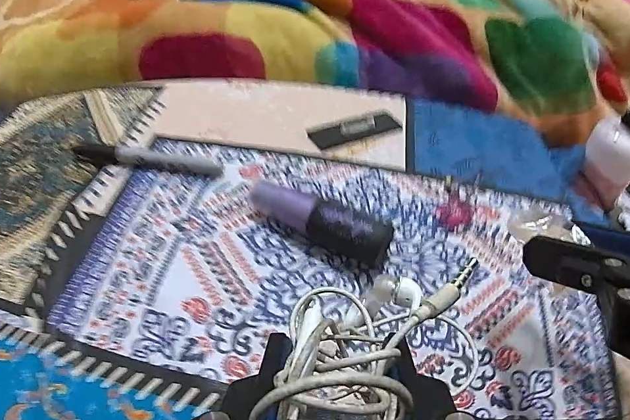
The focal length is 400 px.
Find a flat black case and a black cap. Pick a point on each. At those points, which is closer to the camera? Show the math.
Flat black case: pixel (355, 125), depth ≈ 31.1 cm
Black cap: pixel (320, 221), depth ≈ 21.9 cm
Comparison: 21.9 < 31.1
Closer: black cap
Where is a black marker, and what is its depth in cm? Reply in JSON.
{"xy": [146, 158], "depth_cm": 25.6}
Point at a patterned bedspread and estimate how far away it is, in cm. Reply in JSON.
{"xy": [10, 398], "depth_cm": 14.9}
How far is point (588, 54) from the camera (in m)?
0.41
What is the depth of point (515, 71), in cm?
39.8
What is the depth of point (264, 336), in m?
0.20
